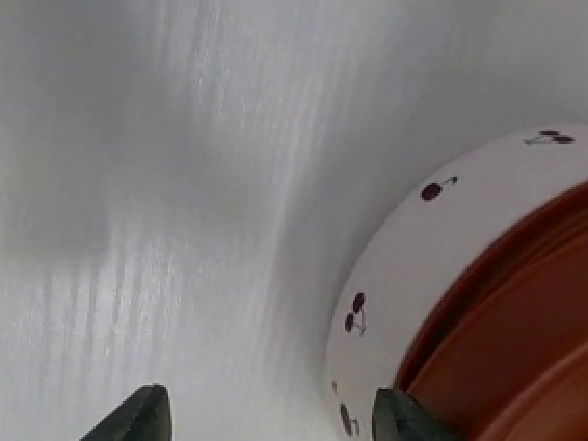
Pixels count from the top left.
Operator: What's the 3D distance pixel (59, 319) to pixel (69, 11)?
Robot: 65 mm
Operator: What distance is pixel (138, 400) from the camera at?
Robot: 133 mm
Operator: Measure how far pixel (485, 48) and pixel (138, 400) are from each other.
Robot: 113 mm
Operator: How far apart are pixel (553, 55) and pixel (98, 342) in real space, point to point?
Robot: 126 mm
